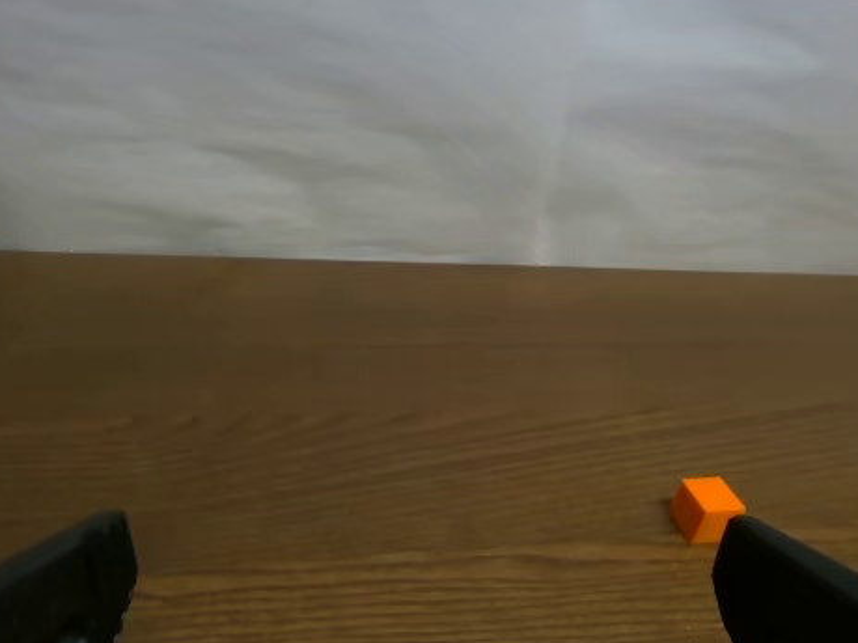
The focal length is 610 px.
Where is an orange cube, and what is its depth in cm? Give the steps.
Position in the image: (705, 502)
Endpoints: (681, 530), (727, 484)
Span in the image = √((727 − 681)² + (530 − 484)²) = 65 px
Physical span ≈ 3.8 cm
Depth = focal length × physical span ÷ span in the image = 610 × 3.8 ÷ 65 = 35.7 cm
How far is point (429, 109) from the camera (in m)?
0.579
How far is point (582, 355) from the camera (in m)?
0.518
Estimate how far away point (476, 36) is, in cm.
55.2
